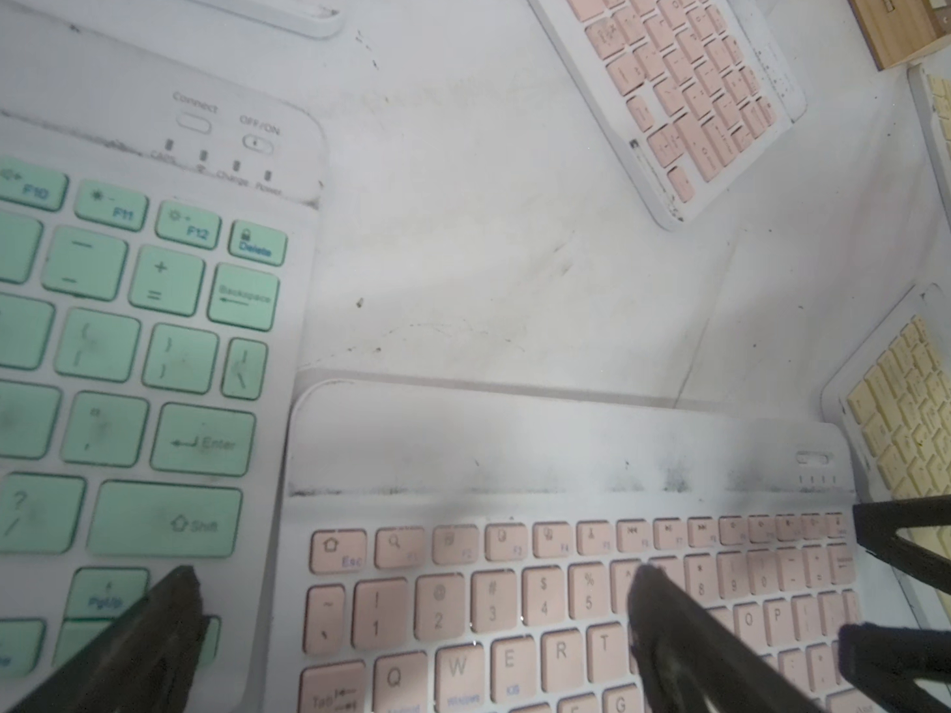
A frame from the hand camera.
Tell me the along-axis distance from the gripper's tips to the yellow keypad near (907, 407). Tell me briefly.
13.0 centimeters.

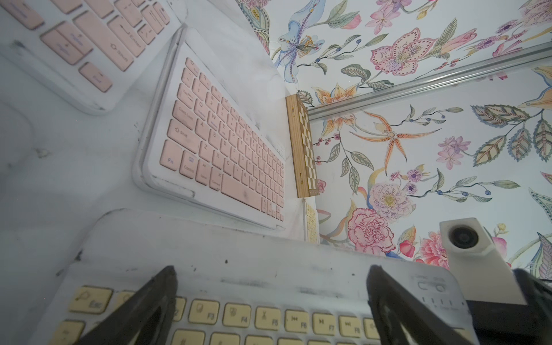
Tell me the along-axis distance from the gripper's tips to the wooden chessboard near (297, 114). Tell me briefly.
41.7 centimeters.

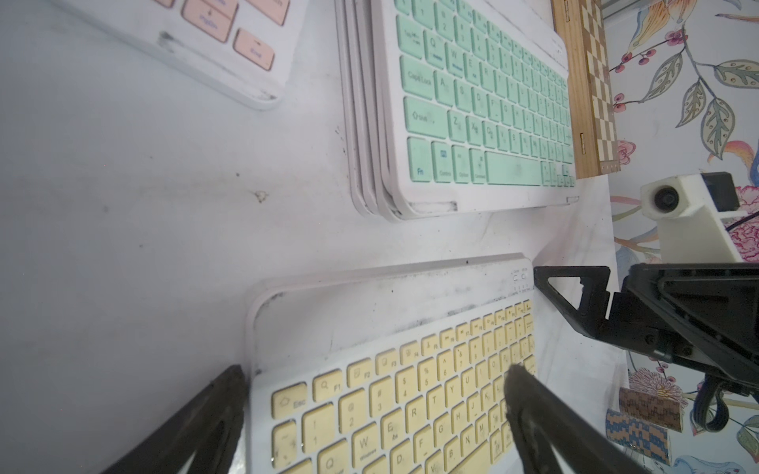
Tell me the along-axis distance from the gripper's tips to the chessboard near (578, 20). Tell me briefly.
33.9 centimeters.

